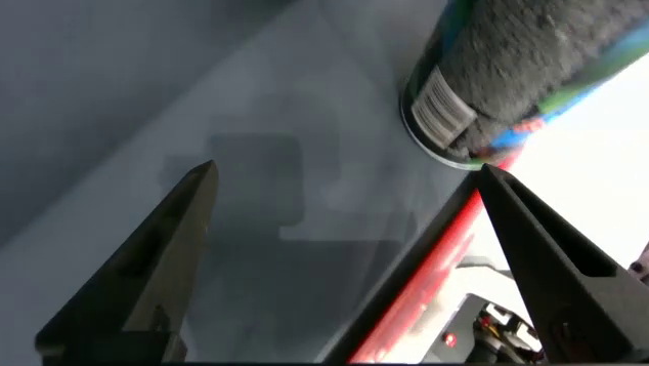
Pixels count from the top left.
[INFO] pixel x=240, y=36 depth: 18.6 cm.
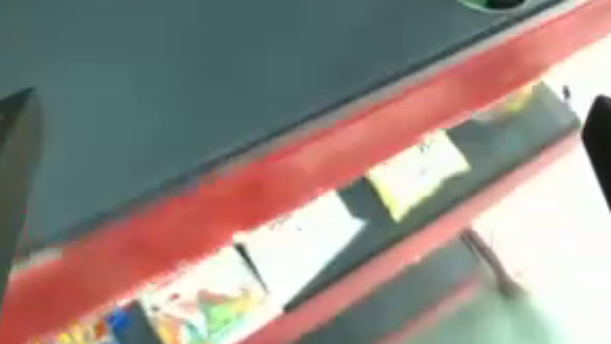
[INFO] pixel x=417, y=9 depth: 40.2 cm.
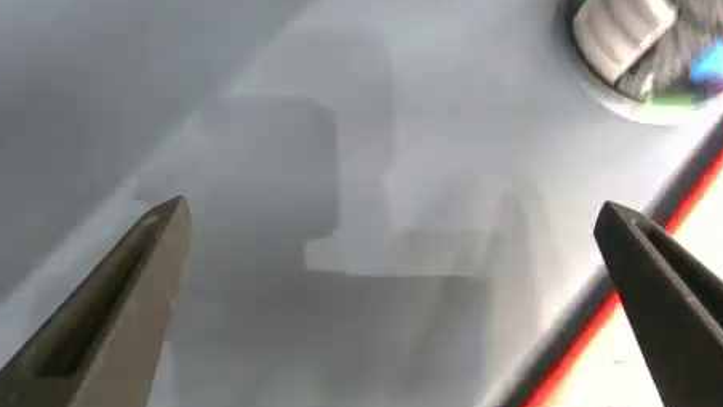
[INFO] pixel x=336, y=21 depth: 18.9 cm.
